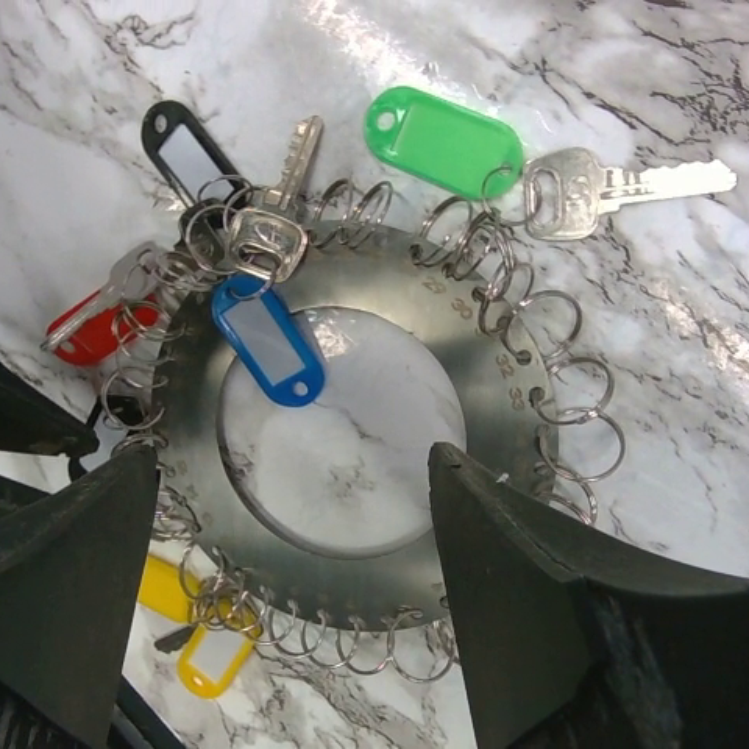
For someone facing the camera, would it be right to tell them the green tag seen at (420, 133) is on their right compared to the blue tag seen at (256, 326)?
no

Is it true that the silver key seen at (593, 191) is anywhere but the left half of the image?
yes

Trimming the picture from its right side, which would disappear sooner: the green tag seen at (420, 133) or the silver key seen at (593, 191)?
the silver key

Starting a slow downward pan at the top of the picture, which would a viewer see before the other: the blue tag seen at (256, 326) or the yellow tag seen at (159, 593)?
the blue tag

After a horizontal flip of this photo, the yellow tag seen at (159, 593) would be on which side of the gripper: right or left?
right

